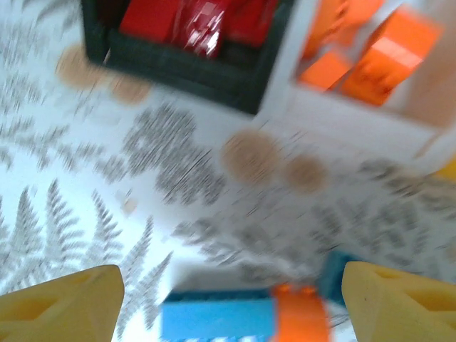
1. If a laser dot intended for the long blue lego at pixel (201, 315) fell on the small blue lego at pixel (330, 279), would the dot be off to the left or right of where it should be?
Right.
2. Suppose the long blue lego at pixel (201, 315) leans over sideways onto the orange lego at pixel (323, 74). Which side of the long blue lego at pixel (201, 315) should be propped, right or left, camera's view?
Right.
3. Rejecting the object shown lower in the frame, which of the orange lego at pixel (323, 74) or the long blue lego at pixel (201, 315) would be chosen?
The orange lego.
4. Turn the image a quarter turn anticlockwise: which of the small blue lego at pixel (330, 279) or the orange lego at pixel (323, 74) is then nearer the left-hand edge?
The orange lego.
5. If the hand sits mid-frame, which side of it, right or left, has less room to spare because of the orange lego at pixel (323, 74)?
Right.
